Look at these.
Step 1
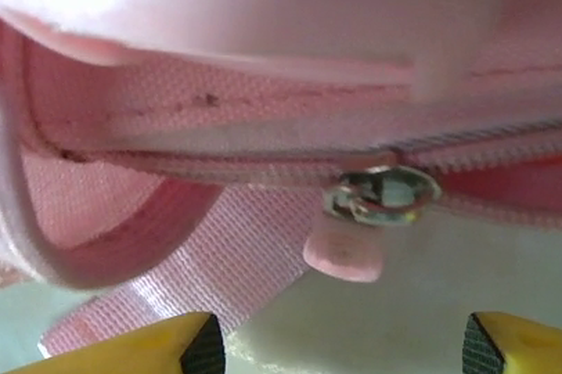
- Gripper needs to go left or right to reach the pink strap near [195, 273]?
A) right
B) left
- B
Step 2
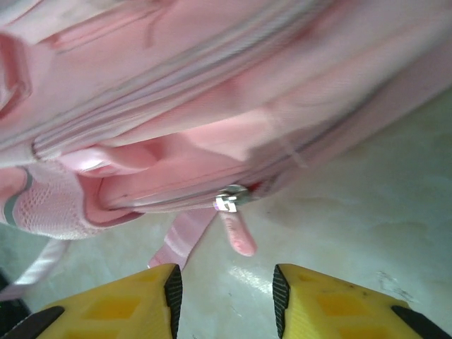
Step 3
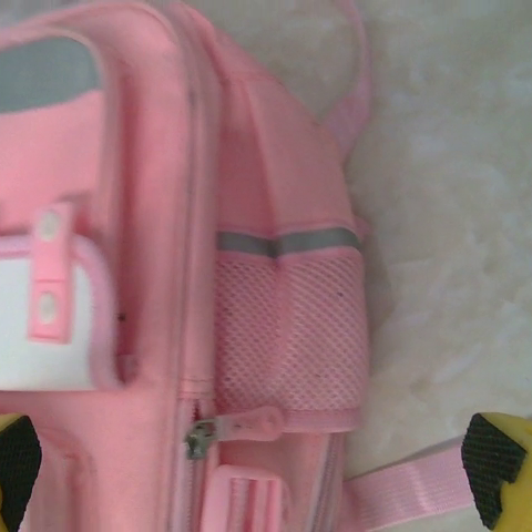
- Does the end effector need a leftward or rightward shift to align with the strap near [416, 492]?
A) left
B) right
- B
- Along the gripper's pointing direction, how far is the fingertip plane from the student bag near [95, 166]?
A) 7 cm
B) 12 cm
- B
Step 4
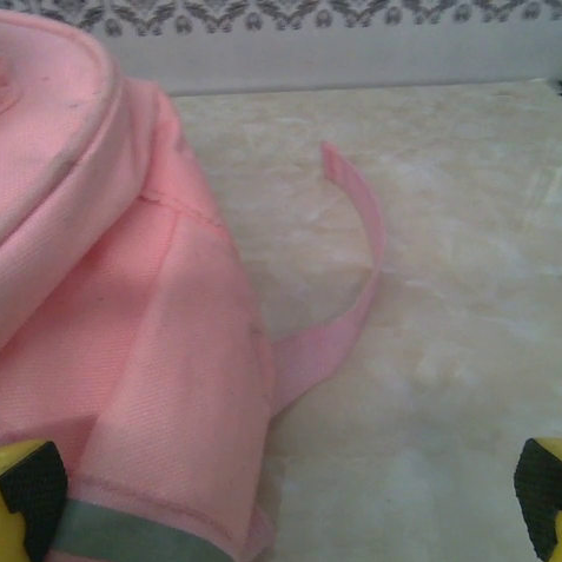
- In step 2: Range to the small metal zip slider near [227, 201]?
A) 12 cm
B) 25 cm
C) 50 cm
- A
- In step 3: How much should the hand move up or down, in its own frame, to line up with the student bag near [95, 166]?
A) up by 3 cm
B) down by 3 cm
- A
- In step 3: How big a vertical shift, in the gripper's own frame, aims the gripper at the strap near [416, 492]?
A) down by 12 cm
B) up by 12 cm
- A
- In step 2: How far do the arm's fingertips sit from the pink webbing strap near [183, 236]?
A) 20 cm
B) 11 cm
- B
